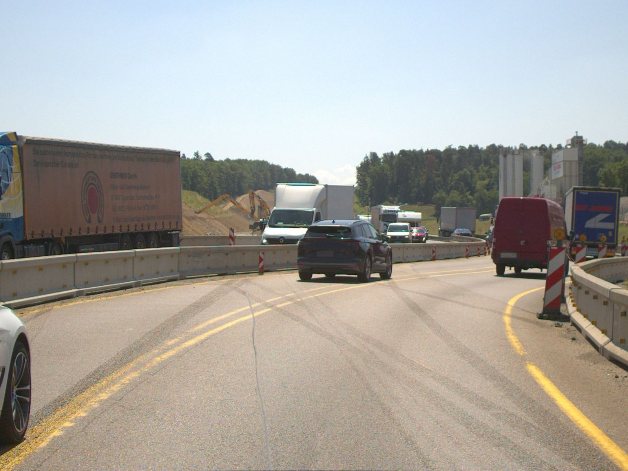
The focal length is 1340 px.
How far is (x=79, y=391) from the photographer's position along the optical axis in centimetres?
1190

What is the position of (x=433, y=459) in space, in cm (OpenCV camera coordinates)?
(78, 146, 882)

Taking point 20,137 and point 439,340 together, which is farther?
point 20,137

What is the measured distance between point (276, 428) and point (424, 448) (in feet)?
4.23

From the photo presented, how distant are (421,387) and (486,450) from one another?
3.41 m

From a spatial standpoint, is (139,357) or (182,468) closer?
(182,468)

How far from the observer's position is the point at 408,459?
883 centimetres

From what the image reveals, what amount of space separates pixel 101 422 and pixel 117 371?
3480 mm

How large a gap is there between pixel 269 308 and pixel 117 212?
20625 millimetres

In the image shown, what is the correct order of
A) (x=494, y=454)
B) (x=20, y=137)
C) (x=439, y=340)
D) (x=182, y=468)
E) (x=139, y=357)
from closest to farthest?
(x=182, y=468) → (x=494, y=454) → (x=139, y=357) → (x=439, y=340) → (x=20, y=137)

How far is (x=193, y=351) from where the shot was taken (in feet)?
50.8

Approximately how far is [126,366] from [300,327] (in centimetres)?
549

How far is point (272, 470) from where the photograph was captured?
8.27 metres

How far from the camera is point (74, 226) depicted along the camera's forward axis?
40129 millimetres

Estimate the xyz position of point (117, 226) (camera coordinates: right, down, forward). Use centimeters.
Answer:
(-632, -29, 4330)

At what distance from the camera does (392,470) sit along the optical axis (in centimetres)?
843

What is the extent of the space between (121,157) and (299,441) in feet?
116

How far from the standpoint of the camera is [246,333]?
59.4 feet

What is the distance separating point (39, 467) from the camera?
27.1ft

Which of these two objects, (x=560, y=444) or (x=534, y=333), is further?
(x=534, y=333)

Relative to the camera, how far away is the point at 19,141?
37043 mm

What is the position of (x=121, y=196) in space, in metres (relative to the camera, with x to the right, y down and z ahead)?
(-6.27, -1.26, 43.75)

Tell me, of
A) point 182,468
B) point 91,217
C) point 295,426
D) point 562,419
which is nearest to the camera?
point 182,468
